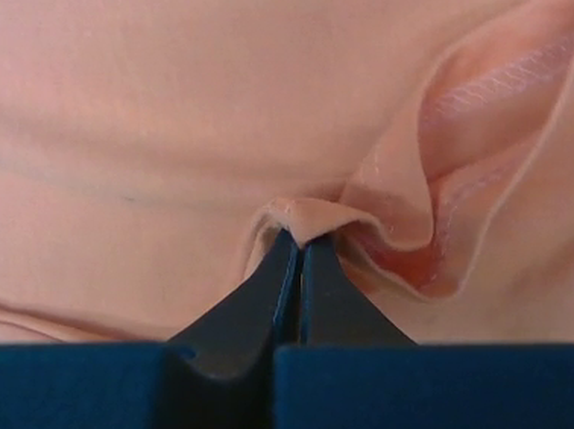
i need the depth for the surface at (x=469, y=199)
[mm] 146 mm
Is the surface at (x=15, y=53) more remote from the camera than the surface at (x=471, y=259)? Yes or no? Yes
The surface at (x=257, y=164) and the surface at (x=15, y=53): distance (mm)? 80 mm
Quick one: depth of the surface at (x=500, y=134) (mm)? 144 mm
Depth of the surface at (x=257, y=164) from the viewer (mm)? 166 mm
Could you check if the surface at (x=72, y=53) is closer to the camera than 100 mm? Yes or no? No
Can you tell how far the surface at (x=299, y=125) is from the camera (mm)? 160 mm
